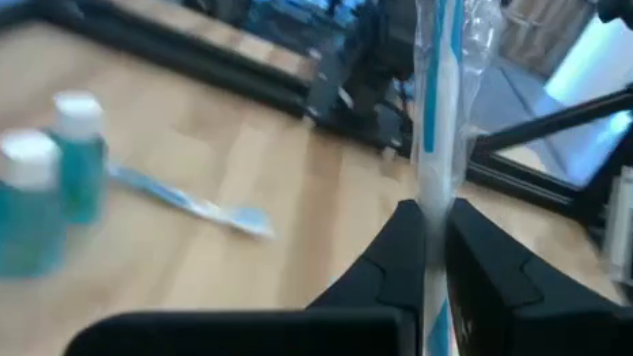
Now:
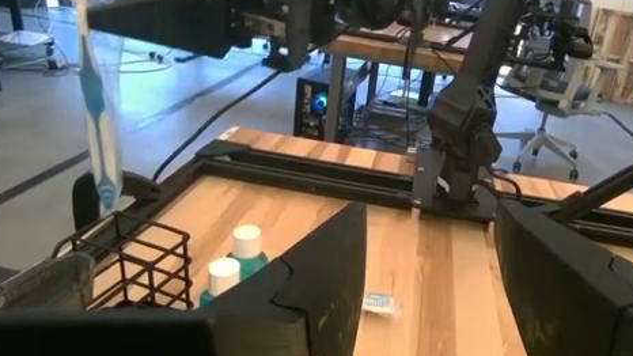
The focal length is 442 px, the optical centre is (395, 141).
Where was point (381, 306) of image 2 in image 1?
[253, 224]
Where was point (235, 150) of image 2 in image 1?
[90, 2]
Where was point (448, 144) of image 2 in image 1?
[361, 54]
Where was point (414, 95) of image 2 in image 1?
[323, 3]
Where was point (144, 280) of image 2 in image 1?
out of view
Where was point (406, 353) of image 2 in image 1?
[273, 280]
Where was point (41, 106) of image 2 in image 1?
out of view
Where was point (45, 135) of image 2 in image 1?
out of view
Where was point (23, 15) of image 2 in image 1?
out of view
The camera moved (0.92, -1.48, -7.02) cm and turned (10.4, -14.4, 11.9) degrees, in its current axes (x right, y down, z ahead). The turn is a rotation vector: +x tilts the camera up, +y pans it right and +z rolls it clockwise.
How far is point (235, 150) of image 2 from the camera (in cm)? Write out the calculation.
Match in image 1: (90, 2)
Lens distortion: small
Without the rotation = (90, 2) rotated by (-10.4, 14.4, -11.9) degrees = (227, 143)
Disparity in x = 227 - 235 = -8 px, too small to triangulate
Depth by eye ≈ 67.3 cm
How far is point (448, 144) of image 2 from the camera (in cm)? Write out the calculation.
Match in image 1: (361, 54)
Lens distortion: small
Without the rotation = (361, 54) rotated by (-10.4, 14.4, -11.9) degrees = (463, 132)
Disparity in x = 463 - 448 = 15 px
Pixels from centre = 463 - 395 = 68 px
Depth = (focal length × move right - pixels from centre × move ahead) / disparity = (442 × 0.92 - 68 × (-7.02)) / 15 = (406.64 - (-477.36)) / 15 = 884 / 15 = 58.9 cm
